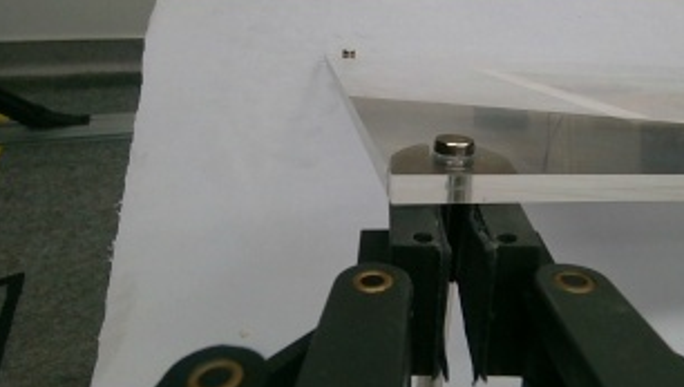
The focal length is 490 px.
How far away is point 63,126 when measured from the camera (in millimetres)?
1199

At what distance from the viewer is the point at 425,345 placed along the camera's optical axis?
0.267 feet

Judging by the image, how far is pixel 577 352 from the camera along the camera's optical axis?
55 millimetres

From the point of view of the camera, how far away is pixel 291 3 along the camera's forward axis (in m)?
0.370

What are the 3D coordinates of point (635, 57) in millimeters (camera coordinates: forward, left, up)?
(346, -226, 105)

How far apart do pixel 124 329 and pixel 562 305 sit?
0.156 meters

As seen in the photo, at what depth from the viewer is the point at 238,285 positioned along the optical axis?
190 mm

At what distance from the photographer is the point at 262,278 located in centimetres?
19.2

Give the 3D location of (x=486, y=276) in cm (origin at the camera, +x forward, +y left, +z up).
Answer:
(7.7, -2.3, -1.3)

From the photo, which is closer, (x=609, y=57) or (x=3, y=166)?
(x=609, y=57)

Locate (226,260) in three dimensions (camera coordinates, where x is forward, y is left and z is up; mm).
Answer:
(198, 45, -26)

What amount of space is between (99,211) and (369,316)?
107.5cm

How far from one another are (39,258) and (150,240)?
878 millimetres

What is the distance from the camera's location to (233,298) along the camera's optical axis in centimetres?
18.6

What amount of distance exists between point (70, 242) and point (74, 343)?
0.219 metres

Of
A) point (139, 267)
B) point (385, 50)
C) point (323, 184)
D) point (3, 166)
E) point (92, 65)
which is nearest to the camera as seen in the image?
point (139, 267)

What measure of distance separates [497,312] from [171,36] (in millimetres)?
304

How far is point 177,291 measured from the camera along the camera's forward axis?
0.188 metres

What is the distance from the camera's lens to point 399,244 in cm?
8.0

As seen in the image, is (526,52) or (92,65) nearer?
(526,52)

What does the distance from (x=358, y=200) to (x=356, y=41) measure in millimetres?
153

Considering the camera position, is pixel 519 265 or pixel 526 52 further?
pixel 526 52

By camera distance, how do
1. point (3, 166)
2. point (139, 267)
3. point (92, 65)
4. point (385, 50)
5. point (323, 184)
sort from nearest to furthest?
point (139, 267), point (323, 184), point (385, 50), point (3, 166), point (92, 65)
